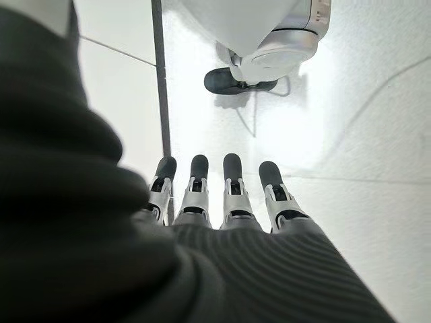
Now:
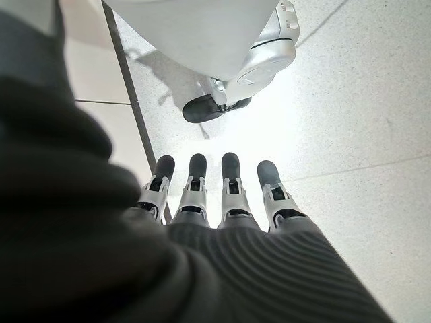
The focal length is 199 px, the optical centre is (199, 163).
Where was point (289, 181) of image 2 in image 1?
[297, 177]
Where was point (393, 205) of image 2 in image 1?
[403, 229]
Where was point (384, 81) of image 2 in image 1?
[427, 91]
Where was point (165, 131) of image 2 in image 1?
[184, 100]
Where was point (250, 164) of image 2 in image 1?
[260, 151]
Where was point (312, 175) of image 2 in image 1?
[322, 177]
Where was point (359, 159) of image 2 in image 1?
[378, 171]
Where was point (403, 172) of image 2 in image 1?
[423, 196]
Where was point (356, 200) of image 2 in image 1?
[363, 214]
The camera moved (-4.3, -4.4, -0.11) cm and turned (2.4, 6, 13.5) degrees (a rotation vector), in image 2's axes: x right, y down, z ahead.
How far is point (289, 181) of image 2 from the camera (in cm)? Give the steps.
Same point in image 1: (297, 177)
Lens distortion: small
With the camera's turn undone = (297, 177) rotated by (-2.4, -6, -13.5) degrees = (274, 165)
Disparity in y = 165 − 181 = -16 px
Pixels from centre = 165 − 163 = 2 px
Depth = (focal length × move down − pixels from centre × move ahead) / disparity = (199 × (-4.4) − 2 × (-0.11)) / (-16) = (-875.6 − (-0.22)) / (-16) = -875.38 / (-16) = 54.7 cm
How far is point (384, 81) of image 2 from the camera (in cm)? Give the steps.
Same point in image 1: (427, 91)
Lens distortion: too large to triangulate
Depth ≈ 46.8 cm
